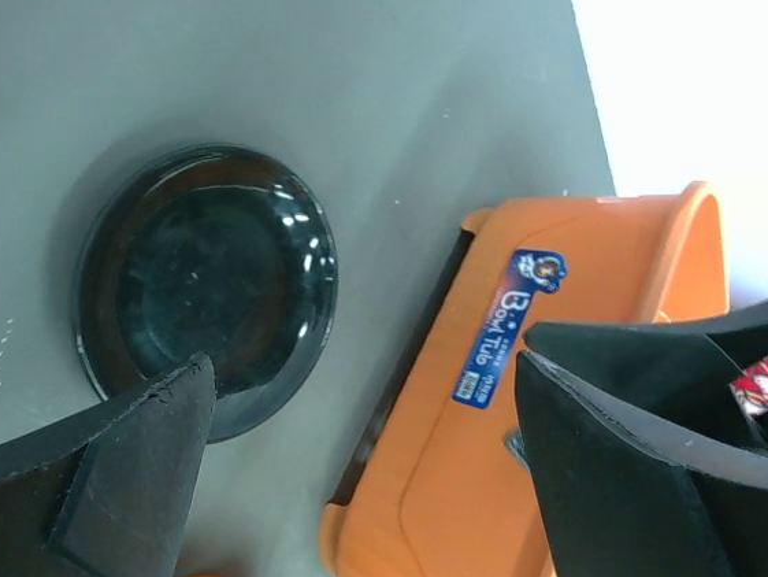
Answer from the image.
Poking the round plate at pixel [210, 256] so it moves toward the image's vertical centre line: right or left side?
Left

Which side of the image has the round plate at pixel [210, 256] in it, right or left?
Left

